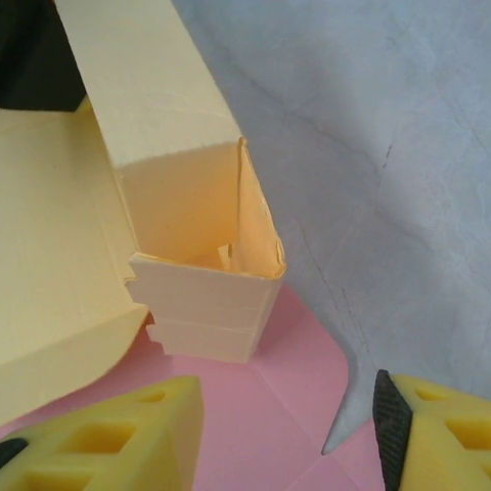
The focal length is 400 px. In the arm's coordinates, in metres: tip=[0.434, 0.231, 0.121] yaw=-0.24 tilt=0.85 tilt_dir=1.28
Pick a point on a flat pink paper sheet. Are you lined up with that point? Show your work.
Flat pink paper sheet: at (270, 410)
Spot straight below the gripper: (276, 405)
Offset right in the picture: about -0.002 m
Offset up in the picture: about -0.003 m
Picture right, in the arm's axes = (cos(yaw), sin(yaw)) = (cos(-0.24), sin(-0.24)) = (0.971, -0.238)
Picture up, in the arm's axes = (-sin(yaw), cos(yaw)) = (0.238, 0.971)
Move = offset right * picture right + offset up * picture up = -0.002 * (0.971, -0.238) + (-0.003) * (0.238, 0.971) = (-0.003, -0.002) m
Target = tip + move = (0.434, 0.231) + (-0.003, -0.002) = (0.431, 0.229) m
Length of the move = sqrt((-0.003)^2 + (-0.002)^2) = 0.004 m
Lined up (within 0.02 m)? 0.004 < 0.02, so yes
